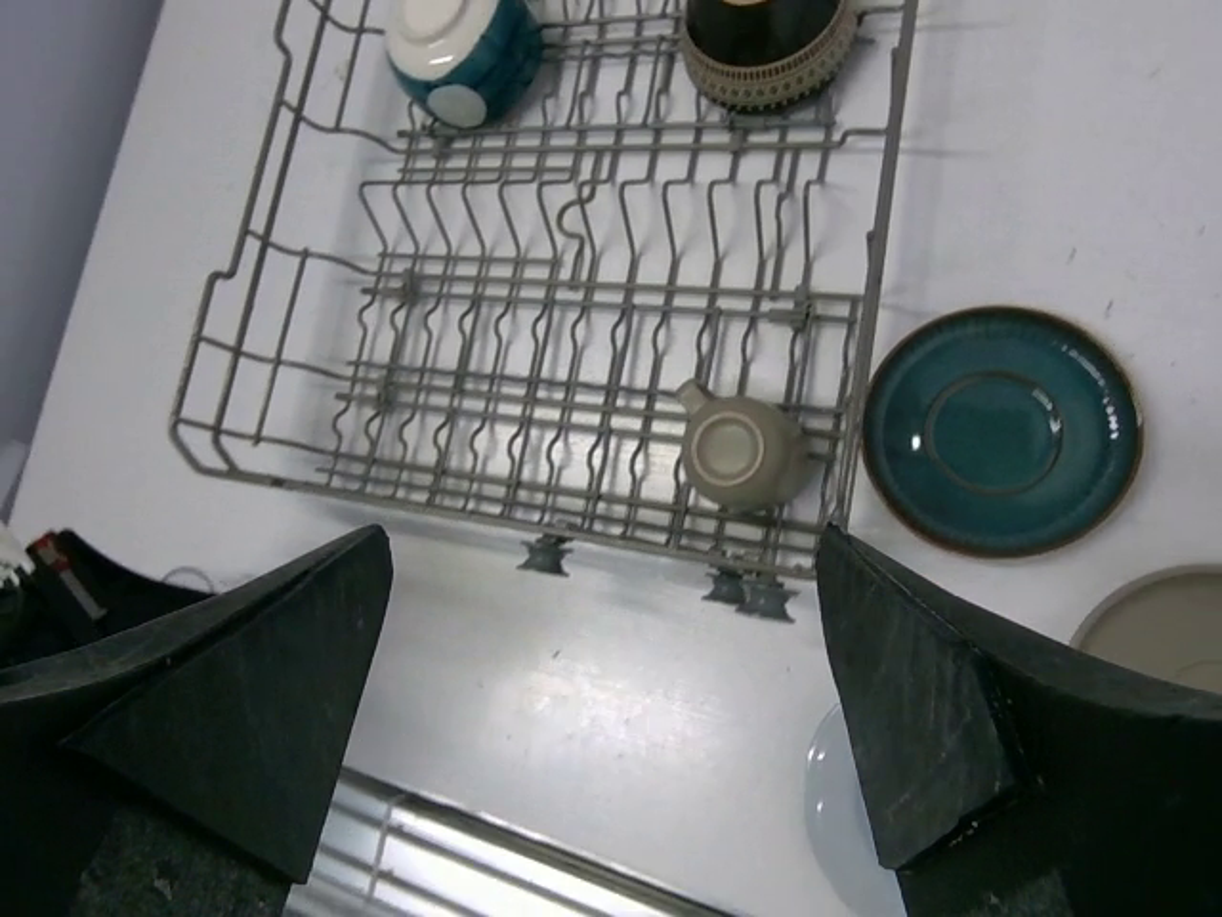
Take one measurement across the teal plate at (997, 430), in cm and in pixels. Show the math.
Real size ≈ 13.8 cm
Edge pixels: (1002, 308), (1002, 556)
Size in pixels = 556 − 308 = 248 px
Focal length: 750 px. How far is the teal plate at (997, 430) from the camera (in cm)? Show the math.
Distance = focal length × real size ÷ size in pixels = 750 × 13.8 ÷ 248 = 41.7 cm
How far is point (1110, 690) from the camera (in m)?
0.071
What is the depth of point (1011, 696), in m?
0.073
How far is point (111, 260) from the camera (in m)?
0.687
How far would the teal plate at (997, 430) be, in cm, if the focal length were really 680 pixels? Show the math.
Distance = focal length × real size ÷ size in pixels = 680 × 13.8 ÷ 248 = 37.8 cm
